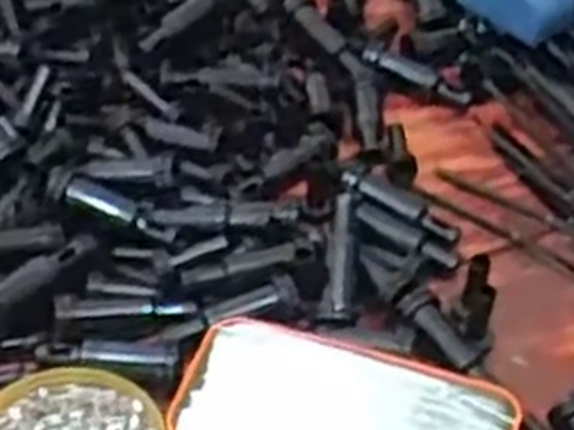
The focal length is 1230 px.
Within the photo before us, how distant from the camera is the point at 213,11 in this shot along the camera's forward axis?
28.49 inches

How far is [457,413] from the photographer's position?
54.1 cm

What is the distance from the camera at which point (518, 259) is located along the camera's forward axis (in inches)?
24.55

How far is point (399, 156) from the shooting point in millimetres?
671

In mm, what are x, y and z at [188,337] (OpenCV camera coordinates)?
(-45, 56, 564)

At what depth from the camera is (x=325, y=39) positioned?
2.372 feet

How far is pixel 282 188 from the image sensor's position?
650 mm

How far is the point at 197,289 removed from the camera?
0.589 metres

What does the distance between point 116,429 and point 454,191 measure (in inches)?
9.19

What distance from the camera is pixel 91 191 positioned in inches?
23.92

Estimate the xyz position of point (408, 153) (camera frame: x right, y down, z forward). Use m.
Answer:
(0.065, -0.033, 0.671)

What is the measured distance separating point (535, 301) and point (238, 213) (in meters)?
0.153

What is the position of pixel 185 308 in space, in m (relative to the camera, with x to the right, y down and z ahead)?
(-0.048, 0.045, 0.584)

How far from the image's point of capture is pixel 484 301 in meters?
0.562

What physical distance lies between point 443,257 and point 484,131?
11.6cm
